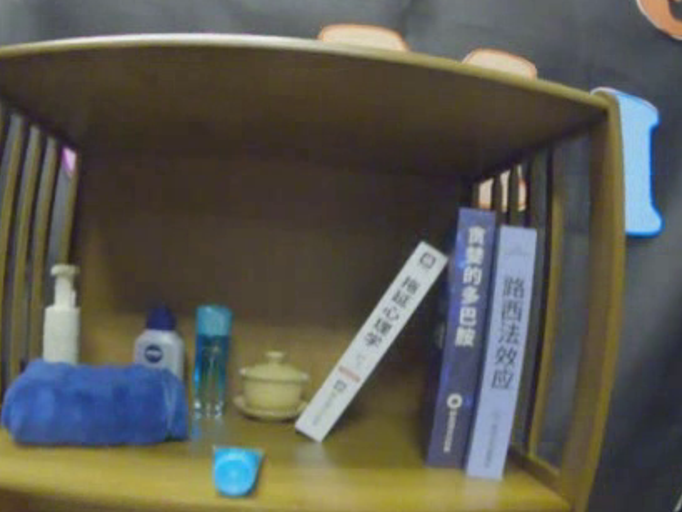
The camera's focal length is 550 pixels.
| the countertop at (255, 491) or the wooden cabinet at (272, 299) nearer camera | countertop |
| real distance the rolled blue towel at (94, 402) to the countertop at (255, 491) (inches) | 7.1 |
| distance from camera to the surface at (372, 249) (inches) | 29.6 |
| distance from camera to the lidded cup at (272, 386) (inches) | 23.5 |
